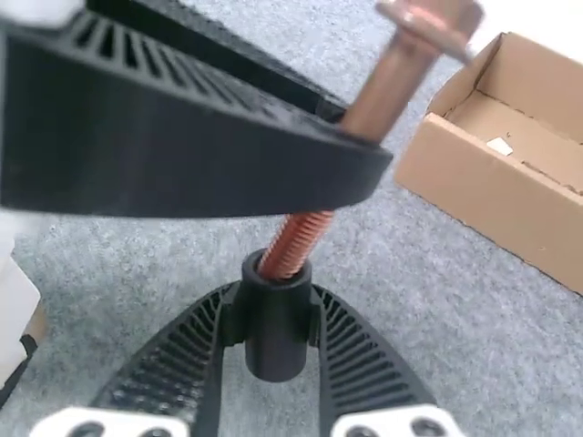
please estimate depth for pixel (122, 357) 22 centimeters
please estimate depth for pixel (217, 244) 27 centimeters
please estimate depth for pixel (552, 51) 36 centimeters
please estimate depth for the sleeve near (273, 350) 12 centimeters
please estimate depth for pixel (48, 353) 21 centimeters
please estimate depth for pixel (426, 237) 30 centimeters
